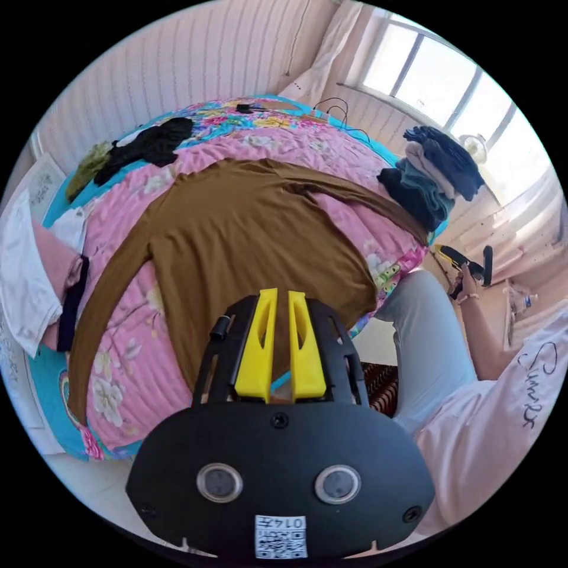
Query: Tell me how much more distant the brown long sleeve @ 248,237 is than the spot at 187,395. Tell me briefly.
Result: Roughly 117 millimetres.
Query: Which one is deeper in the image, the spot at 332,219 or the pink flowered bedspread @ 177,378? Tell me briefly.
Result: Looks like the spot at 332,219.
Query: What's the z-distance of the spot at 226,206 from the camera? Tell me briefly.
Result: About 406 millimetres.
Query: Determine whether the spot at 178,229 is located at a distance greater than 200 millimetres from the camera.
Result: Yes.
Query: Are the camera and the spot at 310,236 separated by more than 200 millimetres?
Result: Yes.
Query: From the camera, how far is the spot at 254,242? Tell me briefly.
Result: Looks like 374 millimetres.
